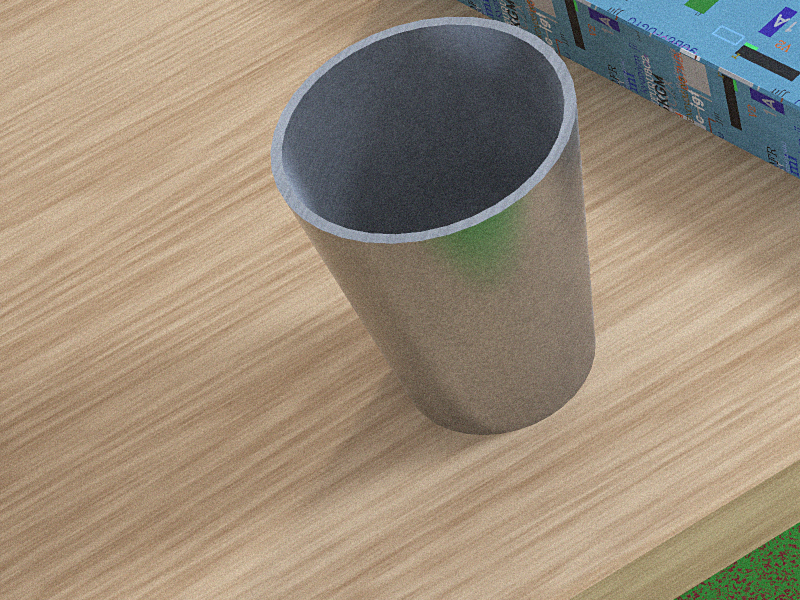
Looking at this photo, what's the depth of the cup near (x=438, y=161)? Roughly is fine. Don't use digits. sixty-two centimetres
So how far away from us is the spot at pixel (x=346, y=221) in this picture? Roughly is fine. Don't use digits. sixty-one centimetres
Judge whether the spot at pixel (x=601, y=56) lies more than 32 centimetres away from the camera. yes
How far is the spot at pixel (x=597, y=200) from the cup near (x=438, y=161)? Roughly is fine. Don't use digits. seven centimetres
How far away from the viewer does the spot at pixel (x=597, y=200) sit? Roughly is fine. Don't use digits. sixty-seven centimetres
How far into the scene is the spot at pixel (x=216, y=418), counting from the camera? Roughly is fine. Don't use digits. sixty-five centimetres
Any idea how far the spot at pixel (x=216, y=418) is from the spot at pixel (x=412, y=93)? Roughly is fine. Don't use digits. eleven centimetres
Which has the larger distance to the camera, the spot at pixel (x=412, y=93) or the spot at pixel (x=274, y=197)? the spot at pixel (x=274, y=197)
